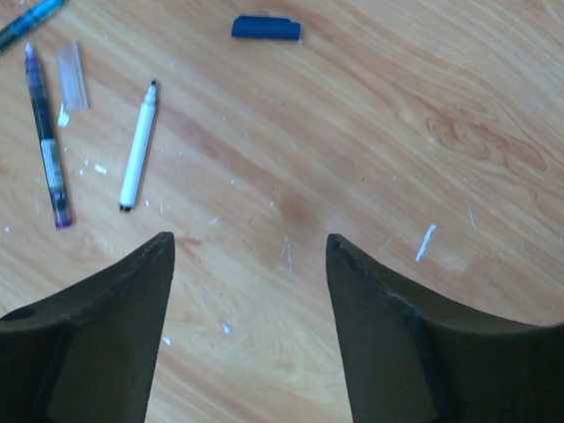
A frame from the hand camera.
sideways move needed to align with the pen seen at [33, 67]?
134 millimeters left
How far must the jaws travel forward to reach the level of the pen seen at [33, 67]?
138 millimeters
